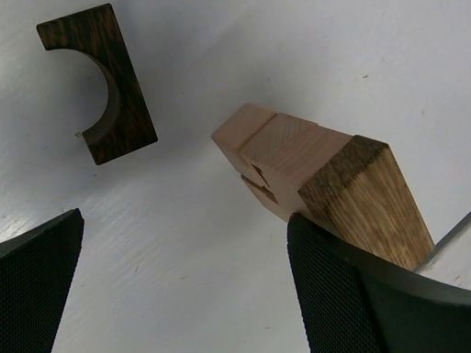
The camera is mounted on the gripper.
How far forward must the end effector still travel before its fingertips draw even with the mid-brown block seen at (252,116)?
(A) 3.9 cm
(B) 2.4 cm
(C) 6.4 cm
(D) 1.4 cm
C
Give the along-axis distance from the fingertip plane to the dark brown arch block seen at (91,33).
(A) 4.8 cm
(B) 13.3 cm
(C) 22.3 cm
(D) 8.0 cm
A
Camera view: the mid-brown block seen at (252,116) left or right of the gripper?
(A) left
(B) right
B
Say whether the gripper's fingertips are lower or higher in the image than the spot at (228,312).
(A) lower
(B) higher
B
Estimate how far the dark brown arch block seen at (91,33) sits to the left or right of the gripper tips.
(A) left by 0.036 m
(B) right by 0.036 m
A
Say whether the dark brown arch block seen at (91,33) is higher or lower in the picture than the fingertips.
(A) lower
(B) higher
B
